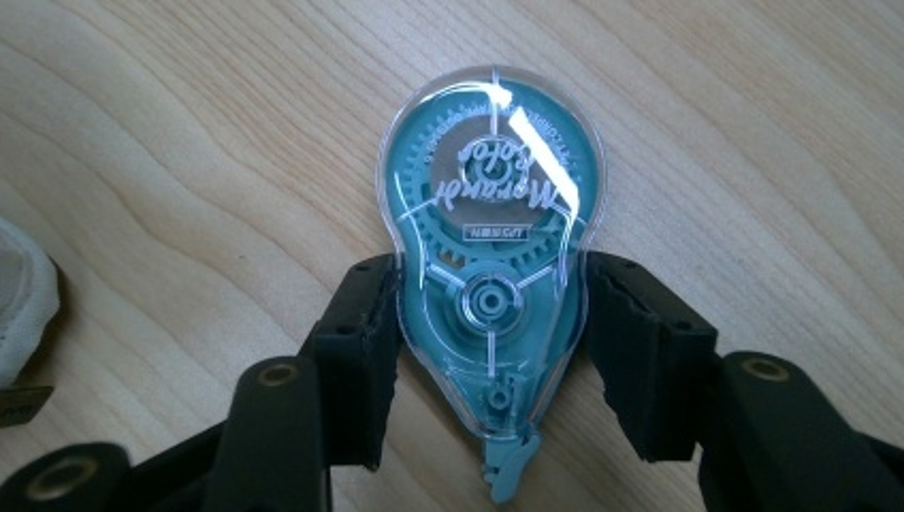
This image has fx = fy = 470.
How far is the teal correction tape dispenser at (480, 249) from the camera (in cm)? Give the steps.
True span ≈ 6.9 cm
Edges: (455, 411), (508, 70)
Apparent span = √((508 - 455)² + (411 - 70)²) = 345 px
Distance from the camera = focal length · true span / apparent span = 470 · 6.9 / 345 = 9.4 cm
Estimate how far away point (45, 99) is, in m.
0.120
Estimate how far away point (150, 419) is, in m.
0.108
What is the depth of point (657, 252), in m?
0.113
